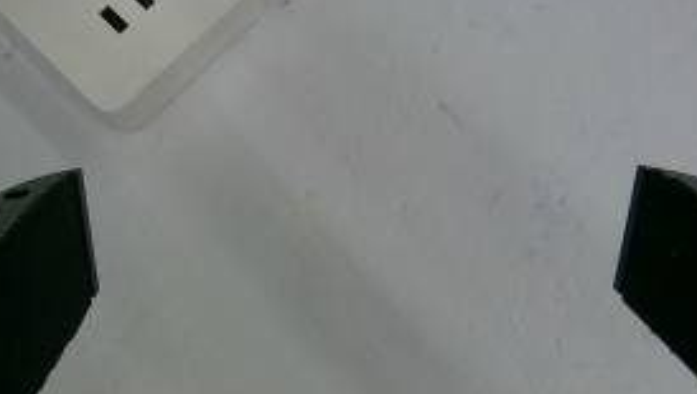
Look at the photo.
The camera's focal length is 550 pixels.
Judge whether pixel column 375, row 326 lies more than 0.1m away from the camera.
yes
